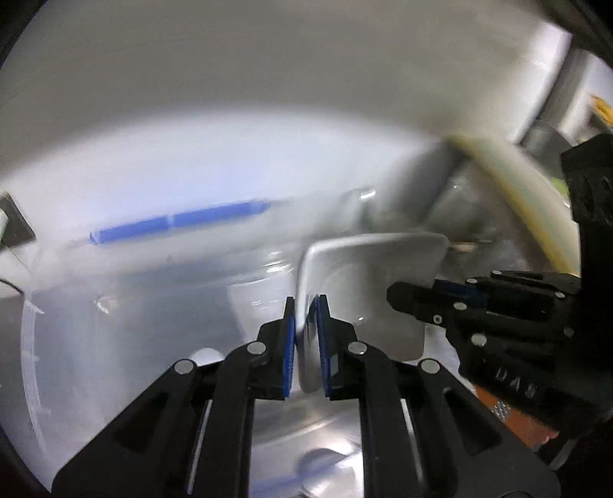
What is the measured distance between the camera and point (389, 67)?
17.2 cm

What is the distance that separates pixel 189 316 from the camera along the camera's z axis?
0.260 m

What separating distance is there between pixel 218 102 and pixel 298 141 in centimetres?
9.2

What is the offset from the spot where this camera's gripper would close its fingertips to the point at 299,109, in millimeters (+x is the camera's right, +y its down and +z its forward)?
(-5, -164, 59)

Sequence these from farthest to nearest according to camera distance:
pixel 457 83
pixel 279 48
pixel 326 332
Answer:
pixel 457 83
pixel 279 48
pixel 326 332

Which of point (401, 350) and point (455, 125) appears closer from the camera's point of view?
point (401, 350)

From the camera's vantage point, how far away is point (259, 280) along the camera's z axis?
0.315m

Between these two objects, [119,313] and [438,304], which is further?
[119,313]

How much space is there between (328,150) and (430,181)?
0.226 metres

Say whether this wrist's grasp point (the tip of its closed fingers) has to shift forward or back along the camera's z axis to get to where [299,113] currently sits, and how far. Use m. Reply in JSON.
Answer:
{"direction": "forward", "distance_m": 0.062}

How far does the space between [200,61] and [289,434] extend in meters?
0.365

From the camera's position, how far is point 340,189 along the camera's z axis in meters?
0.304

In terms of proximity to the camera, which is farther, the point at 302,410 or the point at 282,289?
the point at 282,289

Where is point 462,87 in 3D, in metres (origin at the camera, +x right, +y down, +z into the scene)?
(0.214, -0.222, 0.209)

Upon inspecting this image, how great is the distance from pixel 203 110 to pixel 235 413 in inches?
7.87

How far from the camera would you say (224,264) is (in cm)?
31.3

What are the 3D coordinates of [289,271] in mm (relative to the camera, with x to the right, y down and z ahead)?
(-23, 30, 335)

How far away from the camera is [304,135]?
21.7 centimetres

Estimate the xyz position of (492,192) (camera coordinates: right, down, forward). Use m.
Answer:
(0.269, -0.084, 0.252)

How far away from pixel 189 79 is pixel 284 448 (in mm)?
364

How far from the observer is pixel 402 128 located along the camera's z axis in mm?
247

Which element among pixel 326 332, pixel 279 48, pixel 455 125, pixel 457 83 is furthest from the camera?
pixel 455 125

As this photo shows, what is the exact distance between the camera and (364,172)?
0.291 meters

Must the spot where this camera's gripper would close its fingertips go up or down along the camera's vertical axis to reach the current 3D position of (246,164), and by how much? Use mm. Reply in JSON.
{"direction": "up", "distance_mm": 121}

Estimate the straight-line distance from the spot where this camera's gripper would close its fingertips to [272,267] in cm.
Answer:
20.6

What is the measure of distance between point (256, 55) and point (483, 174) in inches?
12.76

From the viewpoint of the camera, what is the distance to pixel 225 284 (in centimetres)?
29.8
